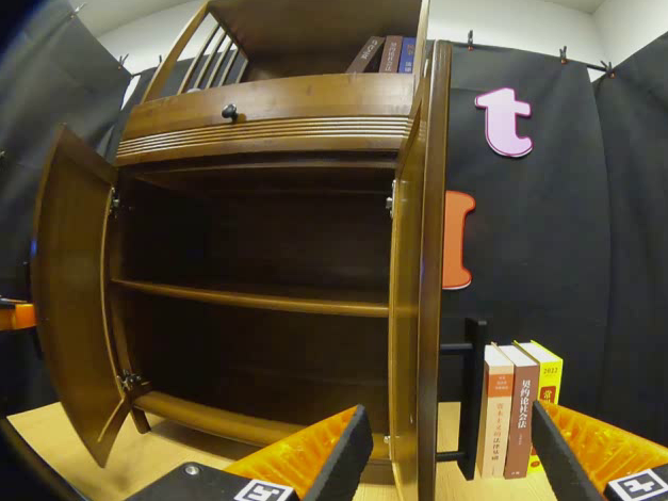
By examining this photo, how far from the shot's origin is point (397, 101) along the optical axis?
0.462 m

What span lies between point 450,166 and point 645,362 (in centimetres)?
91.5

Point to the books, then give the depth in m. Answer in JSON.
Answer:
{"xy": [519, 409], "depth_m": 0.441}

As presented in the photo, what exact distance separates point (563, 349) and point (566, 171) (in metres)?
0.662

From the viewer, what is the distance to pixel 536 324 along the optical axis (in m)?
0.872

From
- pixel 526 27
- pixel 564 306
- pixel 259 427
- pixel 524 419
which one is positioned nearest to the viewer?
pixel 524 419

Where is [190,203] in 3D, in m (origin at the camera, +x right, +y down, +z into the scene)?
(-0.412, -0.142, 0.890)

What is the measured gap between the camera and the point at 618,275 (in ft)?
2.629

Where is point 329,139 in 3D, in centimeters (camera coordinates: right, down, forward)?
(-1.4, -18.3, 48.0)

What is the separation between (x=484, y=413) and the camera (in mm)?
479

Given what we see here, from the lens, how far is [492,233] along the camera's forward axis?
92.9 centimetres

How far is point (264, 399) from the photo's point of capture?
0.776m

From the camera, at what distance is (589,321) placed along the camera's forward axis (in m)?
0.816

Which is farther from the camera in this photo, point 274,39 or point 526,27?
point 526,27

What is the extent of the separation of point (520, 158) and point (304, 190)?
2.258 ft

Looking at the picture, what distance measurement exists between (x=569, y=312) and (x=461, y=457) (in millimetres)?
898

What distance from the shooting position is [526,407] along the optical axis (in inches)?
17.15

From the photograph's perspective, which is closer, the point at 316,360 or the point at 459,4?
the point at 316,360
